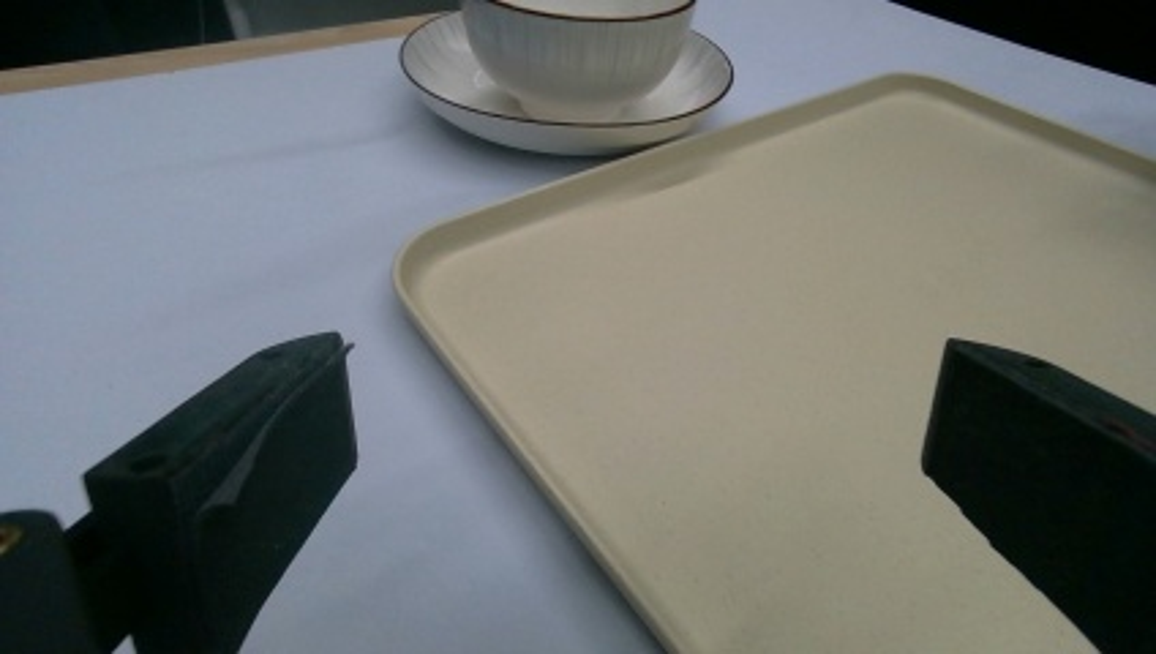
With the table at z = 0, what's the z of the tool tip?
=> 7.0 cm
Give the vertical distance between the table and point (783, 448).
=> 0.0 cm
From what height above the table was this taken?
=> 15.4 cm
